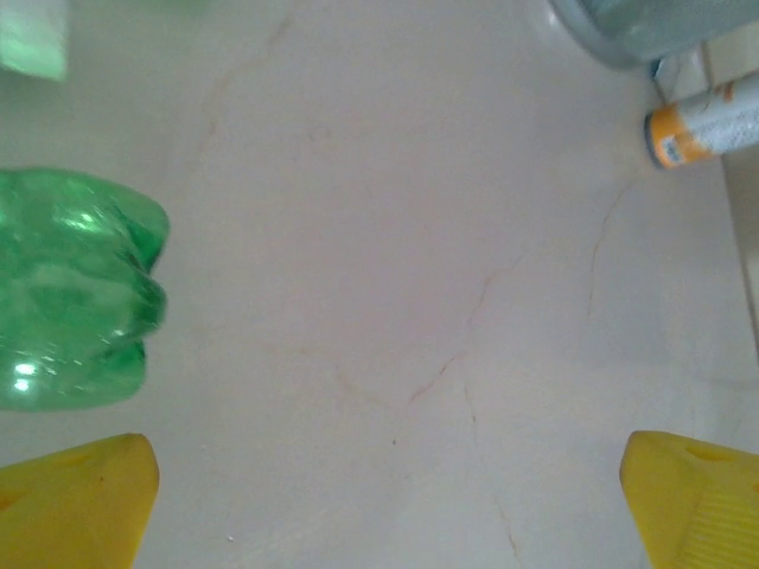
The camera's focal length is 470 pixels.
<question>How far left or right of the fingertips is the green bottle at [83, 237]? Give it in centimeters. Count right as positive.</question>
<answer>-6.9</answer>
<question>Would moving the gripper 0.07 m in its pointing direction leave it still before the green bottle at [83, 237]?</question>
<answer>No</answer>
